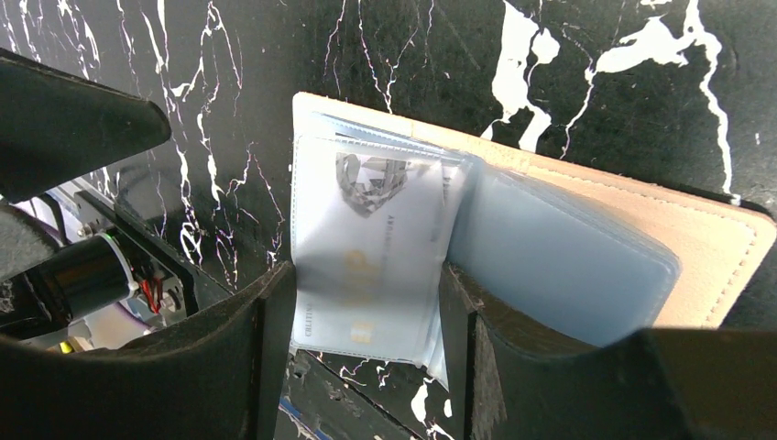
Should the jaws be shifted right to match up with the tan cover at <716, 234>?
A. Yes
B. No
A.
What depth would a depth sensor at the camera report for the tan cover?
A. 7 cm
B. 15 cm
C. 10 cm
C.
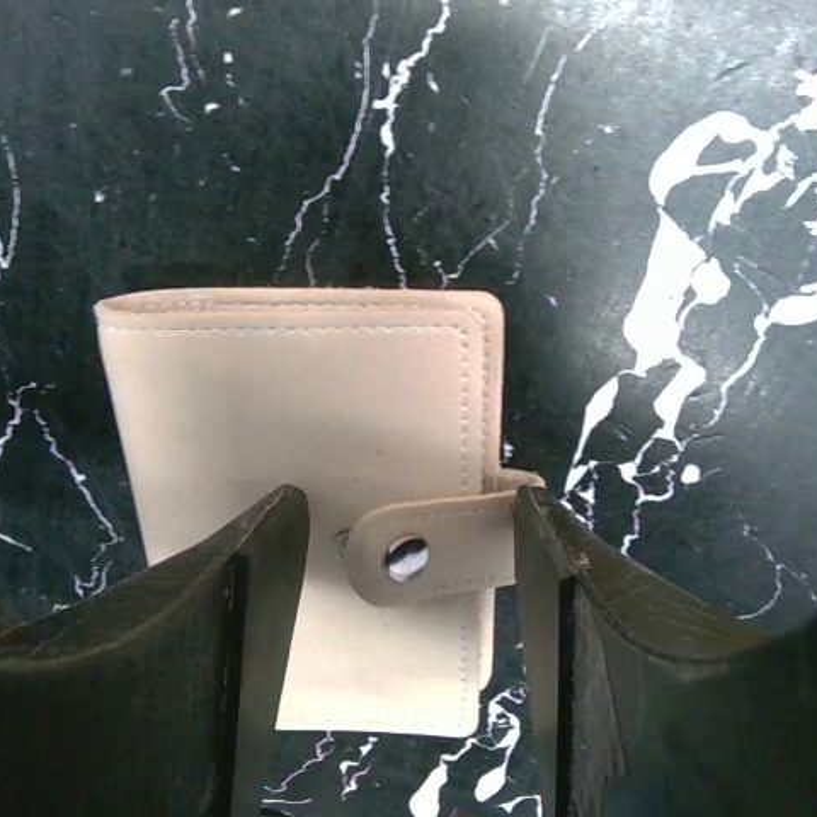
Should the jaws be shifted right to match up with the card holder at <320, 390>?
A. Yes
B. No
B.
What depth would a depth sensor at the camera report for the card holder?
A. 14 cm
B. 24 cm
A.
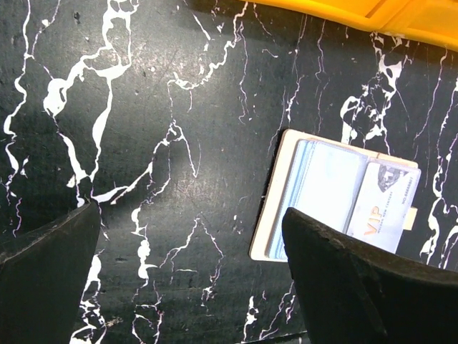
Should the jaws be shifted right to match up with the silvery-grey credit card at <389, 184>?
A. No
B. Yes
B.
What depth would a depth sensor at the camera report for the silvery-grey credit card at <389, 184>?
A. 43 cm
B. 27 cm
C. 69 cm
B.
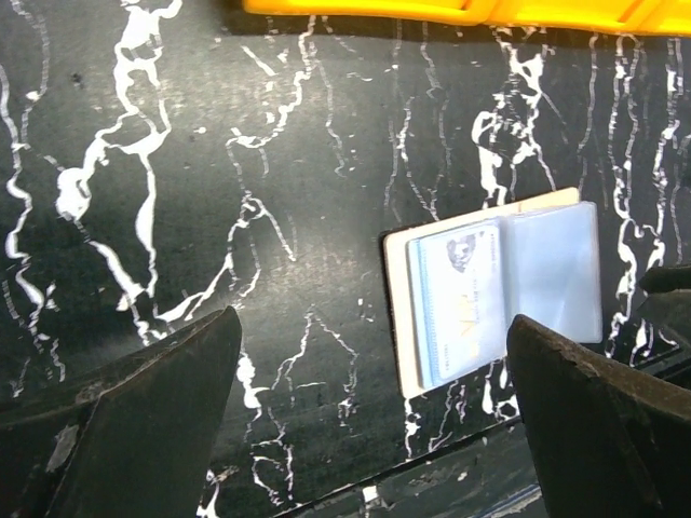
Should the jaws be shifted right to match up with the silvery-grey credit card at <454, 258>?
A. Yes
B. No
A.
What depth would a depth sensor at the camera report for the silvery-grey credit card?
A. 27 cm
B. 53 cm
A.
